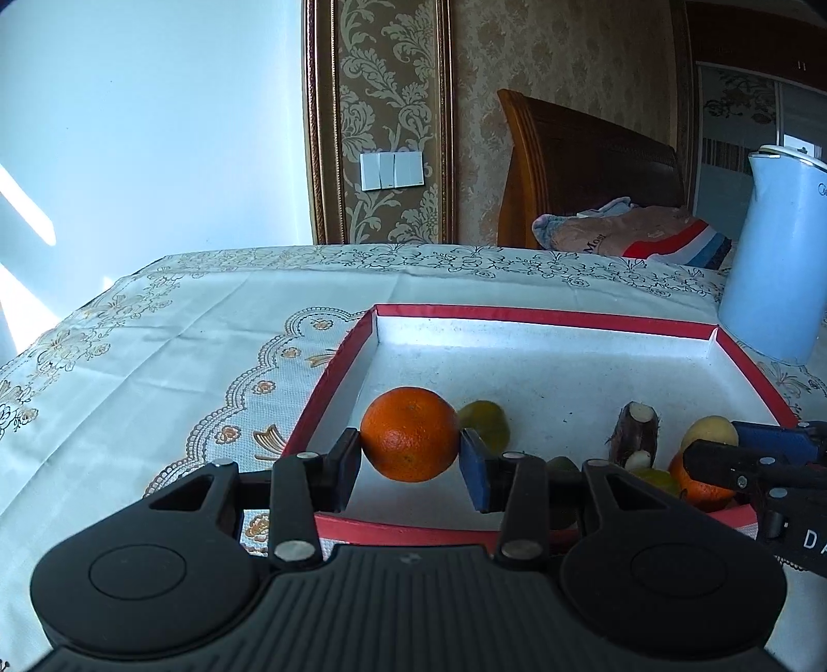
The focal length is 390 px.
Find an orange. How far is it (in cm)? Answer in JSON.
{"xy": [409, 430], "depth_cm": 14.3}
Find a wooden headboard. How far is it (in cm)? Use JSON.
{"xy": [572, 162], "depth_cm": 117.9}
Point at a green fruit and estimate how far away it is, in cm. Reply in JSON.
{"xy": [484, 416], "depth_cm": 20.1}
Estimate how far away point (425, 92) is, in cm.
83.9
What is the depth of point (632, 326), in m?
0.288
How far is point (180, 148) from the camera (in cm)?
63.5
